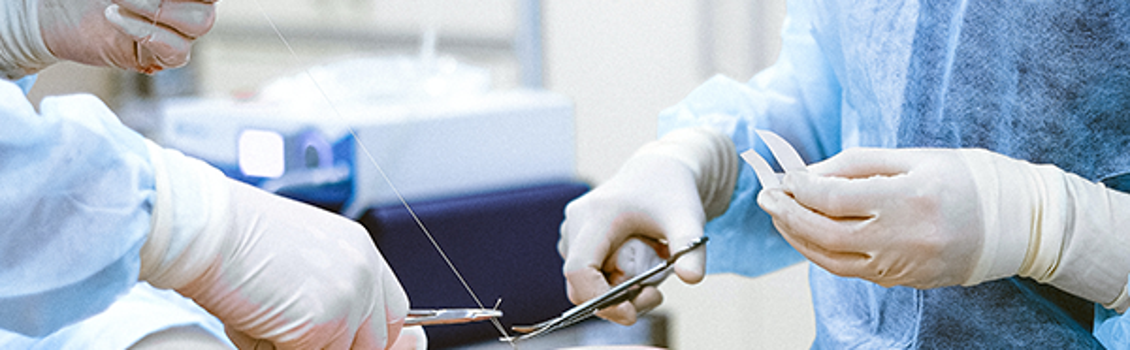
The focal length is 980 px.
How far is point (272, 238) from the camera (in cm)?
46.4
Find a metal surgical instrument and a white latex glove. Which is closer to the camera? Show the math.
Metal surgical instrument: at (605, 298), depth ≈ 56.1 cm
White latex glove: at (648, 213), depth ≈ 64.6 cm
Comparison: 56.1 < 64.6
Closer: metal surgical instrument
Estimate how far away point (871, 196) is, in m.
0.50
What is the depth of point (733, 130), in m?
0.74
